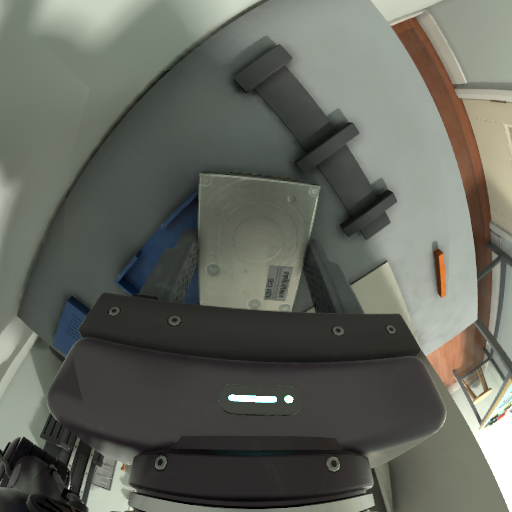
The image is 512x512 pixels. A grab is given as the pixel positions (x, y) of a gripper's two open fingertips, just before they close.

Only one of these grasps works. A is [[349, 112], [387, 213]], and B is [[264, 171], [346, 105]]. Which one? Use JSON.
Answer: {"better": "A", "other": "slips"}

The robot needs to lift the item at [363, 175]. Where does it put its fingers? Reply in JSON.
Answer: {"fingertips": [[291, 175], [357, 118]]}

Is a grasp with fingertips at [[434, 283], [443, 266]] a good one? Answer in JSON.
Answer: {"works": false, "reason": "too_narrow"}

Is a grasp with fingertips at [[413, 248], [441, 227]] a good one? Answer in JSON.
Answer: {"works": false, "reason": "misses"}

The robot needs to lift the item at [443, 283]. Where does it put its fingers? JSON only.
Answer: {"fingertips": [[428, 279], [448, 267]]}

